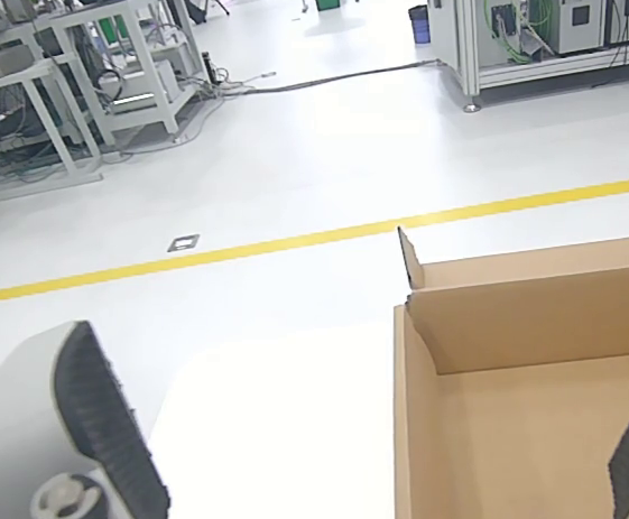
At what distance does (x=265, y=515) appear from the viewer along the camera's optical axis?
32.0cm

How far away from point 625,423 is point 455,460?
10.9 centimetres

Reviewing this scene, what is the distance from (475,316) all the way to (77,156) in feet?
12.531

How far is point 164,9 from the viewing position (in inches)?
173.22

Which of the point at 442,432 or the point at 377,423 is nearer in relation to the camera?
the point at 442,432

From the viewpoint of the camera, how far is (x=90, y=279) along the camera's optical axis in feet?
7.675

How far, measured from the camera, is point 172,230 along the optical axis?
2.580 m

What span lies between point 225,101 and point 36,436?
4.249m

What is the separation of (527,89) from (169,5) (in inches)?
115.04

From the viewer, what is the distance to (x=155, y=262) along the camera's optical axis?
7.722 feet

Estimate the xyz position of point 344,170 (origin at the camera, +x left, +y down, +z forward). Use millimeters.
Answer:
(-152, -423, 2705)

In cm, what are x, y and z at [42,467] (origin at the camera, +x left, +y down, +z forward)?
(4.2, 3.2, 8.2)

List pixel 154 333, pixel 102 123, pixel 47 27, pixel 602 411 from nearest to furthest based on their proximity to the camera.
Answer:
pixel 602 411
pixel 154 333
pixel 47 27
pixel 102 123

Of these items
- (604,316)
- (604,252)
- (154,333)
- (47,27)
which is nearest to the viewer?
(604,316)

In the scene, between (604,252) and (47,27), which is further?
(47,27)

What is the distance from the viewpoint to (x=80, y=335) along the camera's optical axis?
100mm

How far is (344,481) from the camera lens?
33.0 cm

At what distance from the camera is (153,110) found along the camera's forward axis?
145.49 inches

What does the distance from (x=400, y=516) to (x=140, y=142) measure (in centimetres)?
383.2

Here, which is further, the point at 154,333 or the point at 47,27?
the point at 47,27

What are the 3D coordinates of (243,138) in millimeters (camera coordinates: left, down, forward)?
(417, -716, 3430)

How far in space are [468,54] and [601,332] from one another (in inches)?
114.61

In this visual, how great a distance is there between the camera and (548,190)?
6.985 ft
